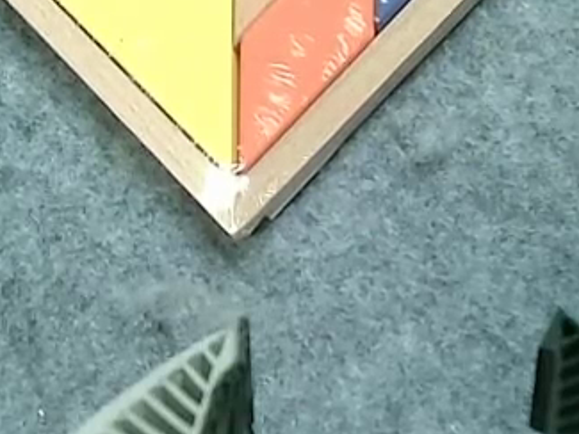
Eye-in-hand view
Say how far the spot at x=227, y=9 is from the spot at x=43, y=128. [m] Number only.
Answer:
0.07
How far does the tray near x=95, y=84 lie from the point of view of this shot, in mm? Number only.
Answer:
236
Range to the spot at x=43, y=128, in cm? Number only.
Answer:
25
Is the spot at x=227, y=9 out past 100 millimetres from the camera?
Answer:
Yes.
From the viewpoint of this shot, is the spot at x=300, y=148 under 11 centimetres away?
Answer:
No.
